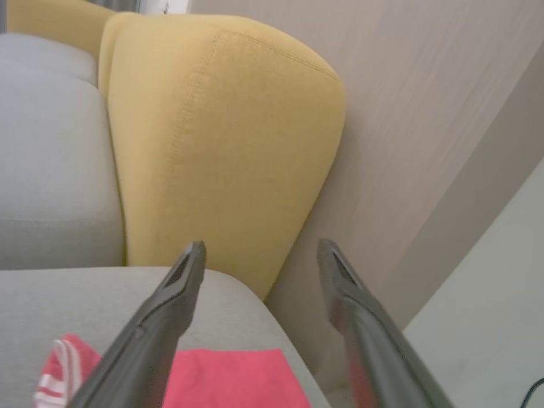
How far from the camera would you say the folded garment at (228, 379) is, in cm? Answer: The camera is 23.7 centimetres from the folded garment at (228, 379).
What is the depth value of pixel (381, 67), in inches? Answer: Approximately 18.7 inches.
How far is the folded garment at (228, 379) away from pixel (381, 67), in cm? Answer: That's roughly 49.7 centimetres.
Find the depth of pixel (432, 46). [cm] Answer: About 41.6 centimetres from the camera.
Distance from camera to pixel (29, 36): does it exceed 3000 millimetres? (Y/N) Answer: N.
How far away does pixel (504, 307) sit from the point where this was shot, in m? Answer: Pixel (504, 307) sits about 0.506 metres away.
